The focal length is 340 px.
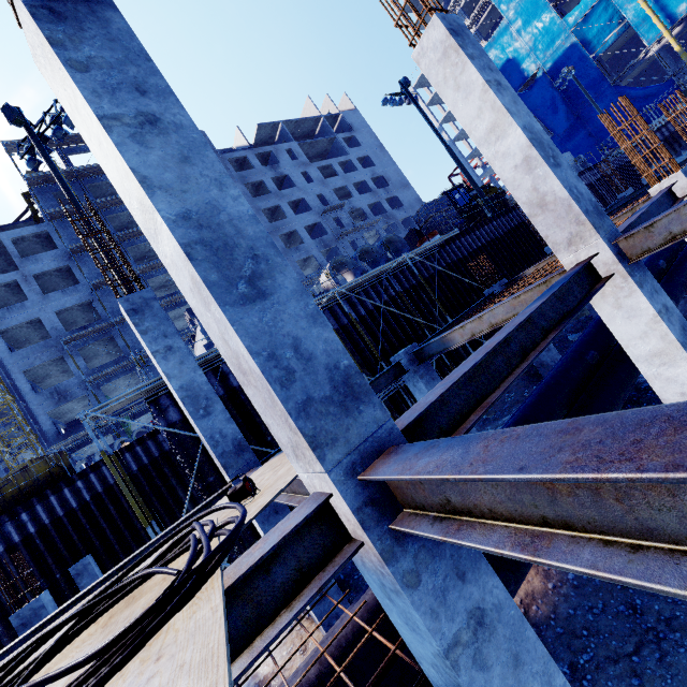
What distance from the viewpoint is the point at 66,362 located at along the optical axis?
32156mm

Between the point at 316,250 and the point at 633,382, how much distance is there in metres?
40.5

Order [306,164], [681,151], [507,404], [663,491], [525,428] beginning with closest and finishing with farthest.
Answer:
[663,491] → [525,428] → [507,404] → [681,151] → [306,164]

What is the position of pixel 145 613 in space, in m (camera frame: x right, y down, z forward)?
(-0.90, 1.23, 1.56)

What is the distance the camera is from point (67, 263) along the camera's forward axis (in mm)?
32188

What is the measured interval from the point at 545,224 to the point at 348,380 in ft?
14.9

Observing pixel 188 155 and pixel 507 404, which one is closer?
pixel 188 155

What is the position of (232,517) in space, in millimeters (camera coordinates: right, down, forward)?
(-781, 1227, 2416)

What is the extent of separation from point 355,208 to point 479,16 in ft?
104

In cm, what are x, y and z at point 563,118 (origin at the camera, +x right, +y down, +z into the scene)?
(2898, -2969, 4534)

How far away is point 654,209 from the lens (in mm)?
6652

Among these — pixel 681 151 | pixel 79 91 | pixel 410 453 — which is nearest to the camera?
pixel 410 453

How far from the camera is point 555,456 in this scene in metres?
1.11

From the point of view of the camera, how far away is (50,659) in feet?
7.35

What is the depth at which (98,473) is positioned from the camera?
50.9 feet

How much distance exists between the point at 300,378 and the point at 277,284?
26.8 inches

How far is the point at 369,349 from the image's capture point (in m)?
14.1

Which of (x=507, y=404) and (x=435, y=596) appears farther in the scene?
(x=507, y=404)

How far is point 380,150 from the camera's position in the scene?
57.0m

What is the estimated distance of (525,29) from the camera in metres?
44.4

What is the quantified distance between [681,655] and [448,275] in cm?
1512

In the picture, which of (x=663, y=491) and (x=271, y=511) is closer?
(x=663, y=491)

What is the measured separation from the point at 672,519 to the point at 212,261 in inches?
96.0
